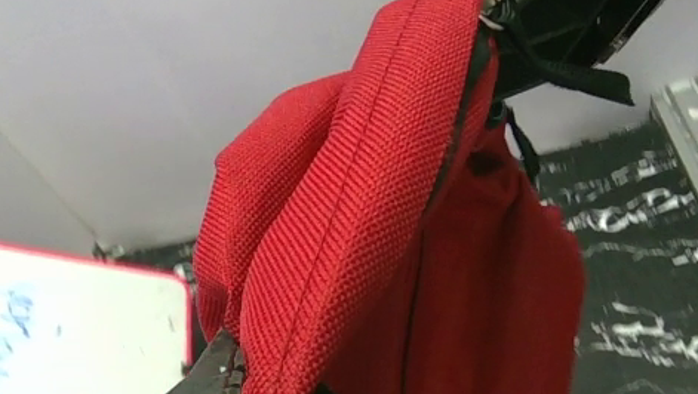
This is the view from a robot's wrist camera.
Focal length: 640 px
From the camera's point of view, which is nearer: the spot at 442,27 or the spot at 679,36? The spot at 442,27.
From the camera's point of view, which is nearer: the spot at 150,234 or the spot at 60,6? The spot at 60,6.
What's the z-distance of the spot at 193,145 from the camera? Approximately 80.1 centimetres.
what is distance of the spot at 586,196 to the camera Approximately 69.9 centimetres.
distance camera the spot at 162,88 Approximately 74.1 centimetres.
